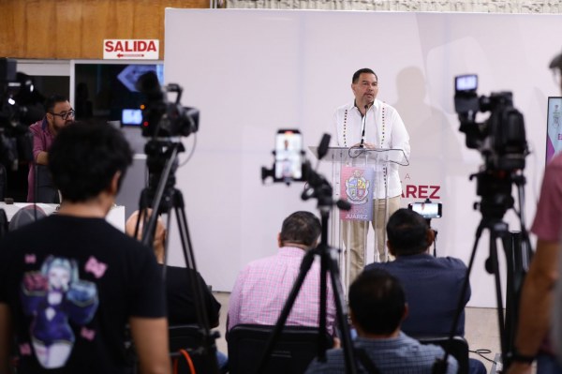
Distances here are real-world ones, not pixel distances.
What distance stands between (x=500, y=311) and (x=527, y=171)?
6090 millimetres

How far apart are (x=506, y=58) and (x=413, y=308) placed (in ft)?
18.3

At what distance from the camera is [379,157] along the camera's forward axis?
9.27 meters

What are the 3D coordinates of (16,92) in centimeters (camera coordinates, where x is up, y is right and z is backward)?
(38, -106, -549)

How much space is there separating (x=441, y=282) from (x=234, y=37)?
592 centimetres

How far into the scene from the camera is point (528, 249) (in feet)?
15.1

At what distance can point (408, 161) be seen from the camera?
10638 millimetres

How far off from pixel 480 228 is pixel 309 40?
660cm

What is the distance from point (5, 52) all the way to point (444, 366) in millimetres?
10727

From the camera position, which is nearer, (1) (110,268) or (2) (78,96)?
(1) (110,268)

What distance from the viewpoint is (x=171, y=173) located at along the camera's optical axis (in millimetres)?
4980

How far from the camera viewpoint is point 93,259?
341cm

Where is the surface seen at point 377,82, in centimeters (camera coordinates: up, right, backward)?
(77, 70, -998)

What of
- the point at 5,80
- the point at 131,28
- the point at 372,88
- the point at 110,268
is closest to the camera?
the point at 110,268

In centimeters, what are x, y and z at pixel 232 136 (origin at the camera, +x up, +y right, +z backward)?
(42, -40, -1128)

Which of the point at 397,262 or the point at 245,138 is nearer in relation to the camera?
the point at 397,262

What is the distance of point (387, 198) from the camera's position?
9506mm

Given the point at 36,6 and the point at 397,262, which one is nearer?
the point at 397,262

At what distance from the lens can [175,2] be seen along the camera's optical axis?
13799 mm

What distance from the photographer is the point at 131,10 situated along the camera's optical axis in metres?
13.8

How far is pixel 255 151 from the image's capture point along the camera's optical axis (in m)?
11.2

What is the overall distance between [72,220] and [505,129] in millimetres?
1654

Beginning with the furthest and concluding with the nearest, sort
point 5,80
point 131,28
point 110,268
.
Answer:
point 131,28 → point 5,80 → point 110,268
